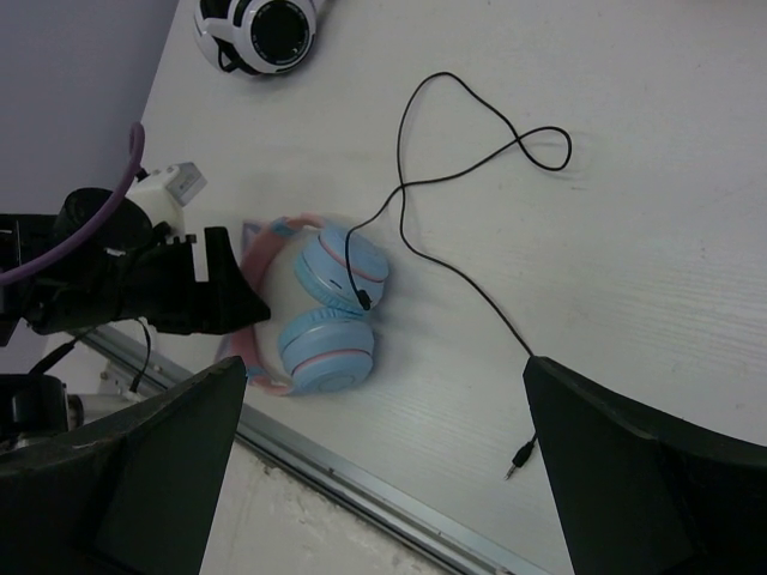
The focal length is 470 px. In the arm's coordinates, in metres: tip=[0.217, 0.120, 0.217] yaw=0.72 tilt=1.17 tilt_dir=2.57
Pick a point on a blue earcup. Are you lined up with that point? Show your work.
Blue earcup: at (326, 344)
Spot straight below the gripper: (559, 386)
Error right in the picture ~ -0.158 m
Error up in the picture ~ 0.036 m
Picture right, in the arm's axes = (cos(yaw), sin(yaw)) = (cos(0.72), sin(0.72)) = (0.752, 0.659)
Picture up, in the arm's axes = (-sin(yaw), cos(yaw)) = (-0.659, 0.752)
Move = error right * picture right + error up * picture up = -0.158 * (0.752, 0.659) + 0.036 * (-0.659, 0.752) = (-0.143, -0.077) m
Target = tip + move = (0.217, 0.120) + (-0.143, -0.077) = (0.074, 0.043) m
Length of the move = sqrt((-0.143)**2 + (-0.077)**2) = 0.162 m
Lined up (within 0.02 m)? 0.162 >= 0.02, so no
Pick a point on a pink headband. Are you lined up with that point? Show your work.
Pink headband: at (272, 238)
Spot straight below the gripper: (559, 386)
Error right in the picture ~ -0.286 m
Error up in the picture ~ 0.168 m
Picture right, in the arm's axes = (cos(yaw), sin(yaw)) = (cos(0.72), sin(0.72)) = (0.752, 0.659)
Picture up, in the arm's axes = (-sin(yaw), cos(yaw)) = (-0.659, 0.752)
Move = error right * picture right + error up * picture up = -0.286 * (0.752, 0.659) + 0.168 * (-0.659, 0.752) = (-0.326, -0.062) m
Target = tip + move = (0.217, 0.120) + (-0.326, -0.062) = (-0.109, 0.058) m
Length of the move = sqrt((-0.326)**2 + (-0.062)**2) = 0.332 m
Lined up (within 0.02 m)? 0.332 >= 0.02, so no
